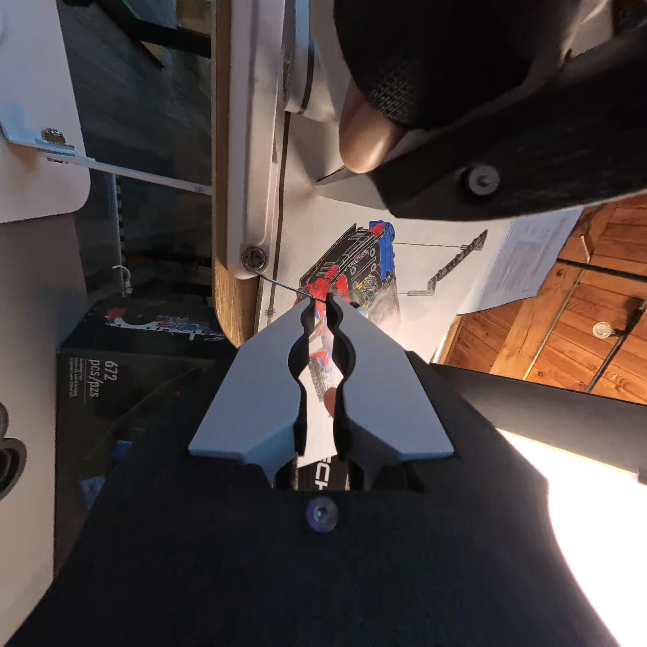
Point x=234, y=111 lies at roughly 100 mm from the camera.
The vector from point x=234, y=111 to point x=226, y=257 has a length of 56 mm.
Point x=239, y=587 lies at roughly 41 mm from the camera.
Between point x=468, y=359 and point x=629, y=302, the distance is 1955 mm.
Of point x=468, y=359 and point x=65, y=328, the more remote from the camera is point x=468, y=359.
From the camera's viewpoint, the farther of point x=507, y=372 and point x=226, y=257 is point x=507, y=372.
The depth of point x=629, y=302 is 2127 mm.
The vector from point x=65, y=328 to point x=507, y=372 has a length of 3646 mm.
